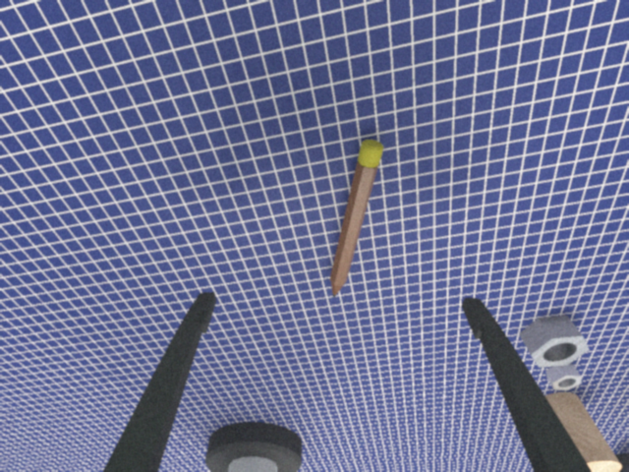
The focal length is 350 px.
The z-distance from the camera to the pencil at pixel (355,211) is 17.2 centimeters.
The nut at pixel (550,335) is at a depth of 22.4 centimeters.
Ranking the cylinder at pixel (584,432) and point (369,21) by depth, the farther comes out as the cylinder at pixel (584,432).
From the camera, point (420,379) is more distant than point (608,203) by 9.7 centimeters.
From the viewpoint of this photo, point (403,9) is 13.0 centimeters away.
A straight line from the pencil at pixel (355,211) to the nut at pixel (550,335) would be 15.9 centimeters long.
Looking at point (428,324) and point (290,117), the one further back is point (428,324).
